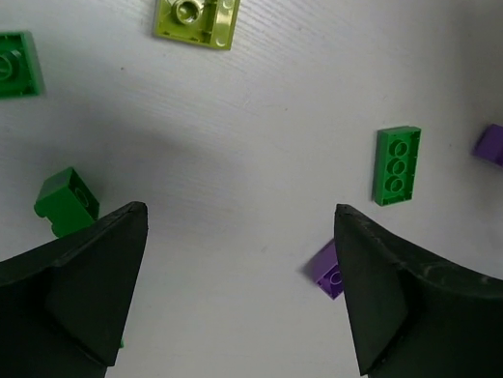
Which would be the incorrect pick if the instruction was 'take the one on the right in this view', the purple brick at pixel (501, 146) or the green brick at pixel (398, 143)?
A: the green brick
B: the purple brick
A: the green brick
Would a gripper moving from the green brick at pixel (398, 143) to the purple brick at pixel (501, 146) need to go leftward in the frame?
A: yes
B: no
B: no
